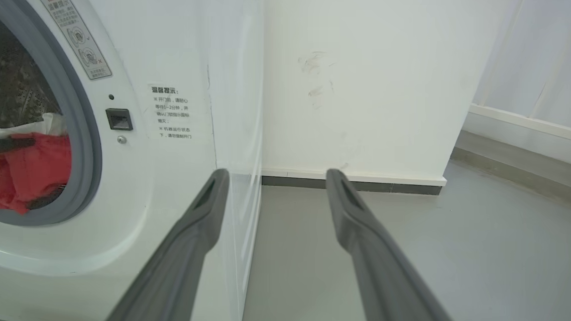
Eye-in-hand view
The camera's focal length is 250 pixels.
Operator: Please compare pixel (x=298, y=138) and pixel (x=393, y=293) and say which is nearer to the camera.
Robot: pixel (x=393, y=293)
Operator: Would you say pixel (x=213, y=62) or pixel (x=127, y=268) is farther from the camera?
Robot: pixel (x=127, y=268)
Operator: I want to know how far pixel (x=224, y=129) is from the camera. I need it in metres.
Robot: 0.269 meters
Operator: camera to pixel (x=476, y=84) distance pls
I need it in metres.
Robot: 0.793 meters
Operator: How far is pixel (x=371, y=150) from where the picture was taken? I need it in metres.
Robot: 0.903 meters
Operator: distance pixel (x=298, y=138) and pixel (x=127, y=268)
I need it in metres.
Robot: 0.665 meters
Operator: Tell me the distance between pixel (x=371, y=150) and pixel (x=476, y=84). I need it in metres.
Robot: 0.375 meters
